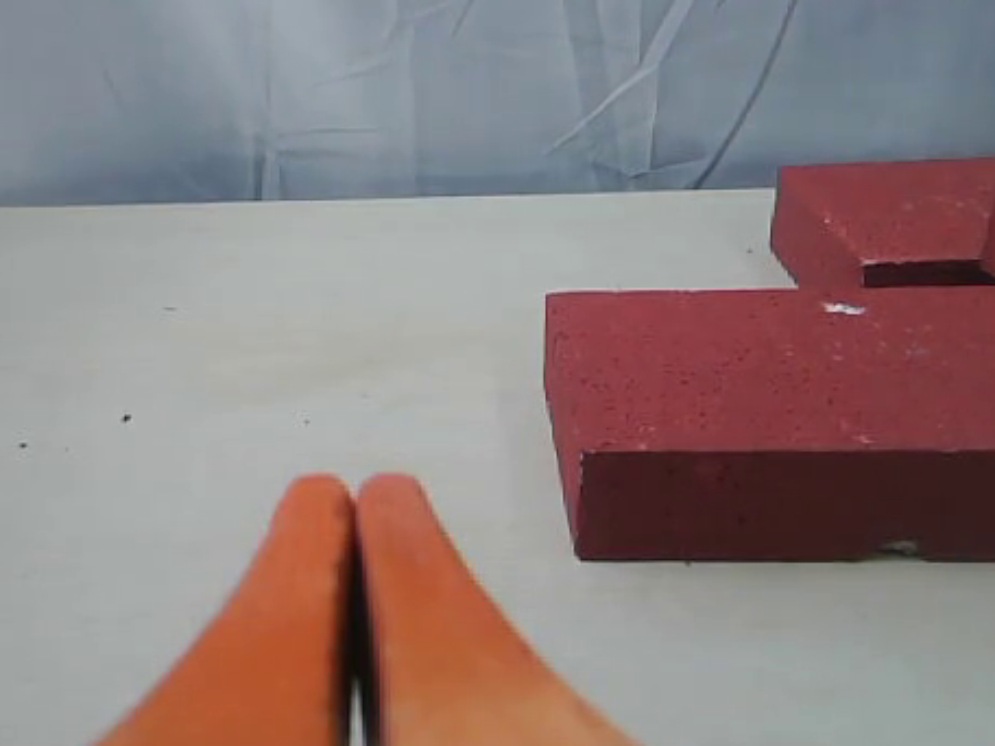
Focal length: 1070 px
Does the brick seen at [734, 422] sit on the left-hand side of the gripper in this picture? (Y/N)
N.
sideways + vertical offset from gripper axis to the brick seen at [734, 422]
Right: 0.138 metres, down: 0.112 metres.
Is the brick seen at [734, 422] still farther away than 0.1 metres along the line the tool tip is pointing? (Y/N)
Y.
